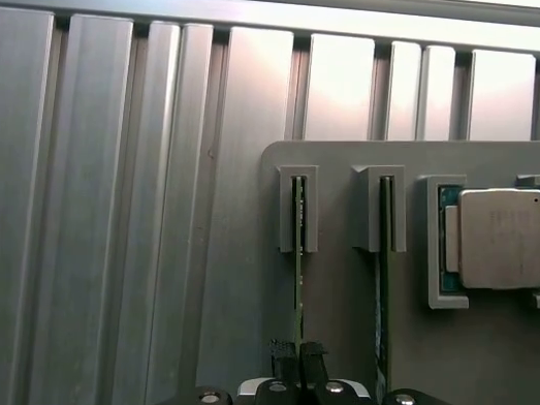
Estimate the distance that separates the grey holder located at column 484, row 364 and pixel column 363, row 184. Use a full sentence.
Taking depth into account, the grey holder located at column 484, row 364 and pixel column 363, row 184 are 0.102 metres apart.
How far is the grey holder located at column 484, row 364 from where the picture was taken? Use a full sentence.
The grey holder located at column 484, row 364 appears at a camera distance of 0.186 metres.
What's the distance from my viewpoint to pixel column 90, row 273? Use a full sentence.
The estimated depth of pixel column 90, row 273 from the camera is 0.195 metres.
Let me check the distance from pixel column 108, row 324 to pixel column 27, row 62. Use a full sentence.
In the real scene, pixel column 108, row 324 and pixel column 27, row 62 are separated by 0.135 metres, point to point.
